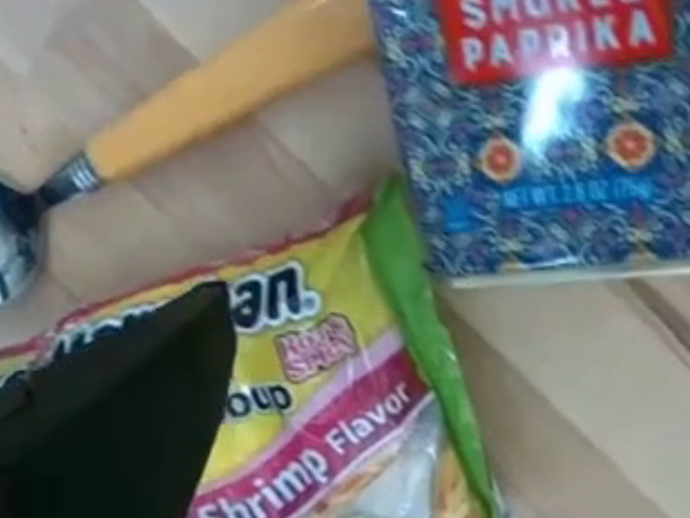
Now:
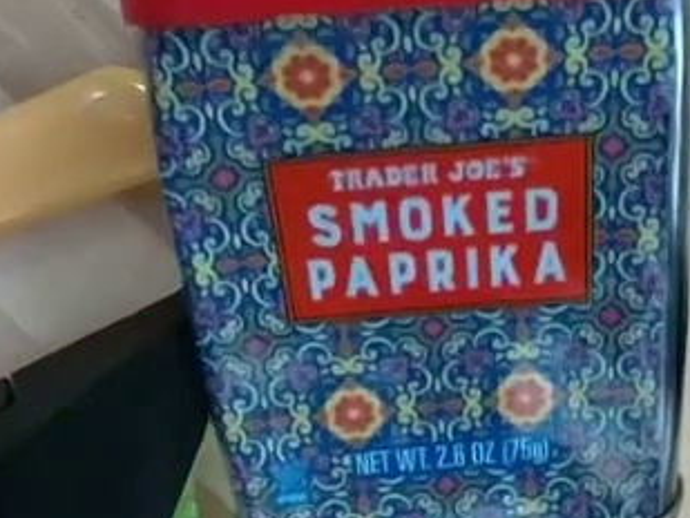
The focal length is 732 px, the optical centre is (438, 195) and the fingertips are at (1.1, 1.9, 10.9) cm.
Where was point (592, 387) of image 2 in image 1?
[684, 133]
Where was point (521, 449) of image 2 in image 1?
[629, 187]
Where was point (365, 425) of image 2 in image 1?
[509, 168]
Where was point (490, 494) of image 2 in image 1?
[605, 224]
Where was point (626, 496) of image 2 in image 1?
out of view
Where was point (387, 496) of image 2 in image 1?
[526, 225]
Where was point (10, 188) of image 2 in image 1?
[296, 53]
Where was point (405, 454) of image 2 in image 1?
[539, 191]
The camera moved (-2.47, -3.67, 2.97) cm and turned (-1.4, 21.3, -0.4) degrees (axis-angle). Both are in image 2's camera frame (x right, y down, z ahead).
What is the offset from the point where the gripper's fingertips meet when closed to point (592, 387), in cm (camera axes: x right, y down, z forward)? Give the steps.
Match in image 1: (684, 133)
Lens distortion: small
Without the rotation = (684, 133) rotated by (1.4, -21.3, 0.4) degrees = (404, 119)
Disparity in y = 119 - 387 = -268 px
Pixels from centre = 119 - 195 = -76 px
Depth = (focal length * move down - pixels from centre * move ahead) / disparity = (732 * (-3.67) - (-76) * 2.97) / (-268) = (-2686.44 - (-225.72)) / (-268) = -2460.72 / (-268) = 9.2 cm
Right of the camera = (x - centre x) * depth / focal length = (592 - 438) * 9.2 / 732 = 1.9 cm
Down from the camera = (y - centre y) * depth / focal length = (387 - 195) * 9.2 / 732 = 2.4 cm
From the fingertips = (right, down, depth) - fingertips = (1.9, 2.4, 9.2) - (1.1, 1.9, 10.9) = (0.8, 0.5, -1.7) cm
Between the fingers? yes
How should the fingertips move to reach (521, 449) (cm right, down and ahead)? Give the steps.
Match in image 1: (629, 187)
Lens distortion: small
Without the rotation = (629, 187) rotated by (1.4, -21.3, 0.4) degrees = (352, 170)
Disparity in y = 170 - 449 = -279 px
Pixels from centre = 170 - 195 = -25 px
Depth = (focal length * move down - pixels from centre * move ahead) / disparity = (732 * (-3.67) - (-25) * 2.97) / (-279) = (-2686.44 - (-74.25)) / (-279) = -2612.19 / (-279) = 9.4 cm
Right of the camera = (x - centre x) * depth / focal length = (521 - 438) * 9.4 / 732 = 1.1 cm
Down from the camera = (y - centre y) * depth / focal length = (449 - 195) * 9.4 / 732 = 3.3 cm
From the fingertips = (right, down, depth) - fingertips = (1.1, 3.3, 9.4) - (1.1, 1.9, 10.9) = (0.0, 1.4, -1.5) cm
Between the fingers? yes
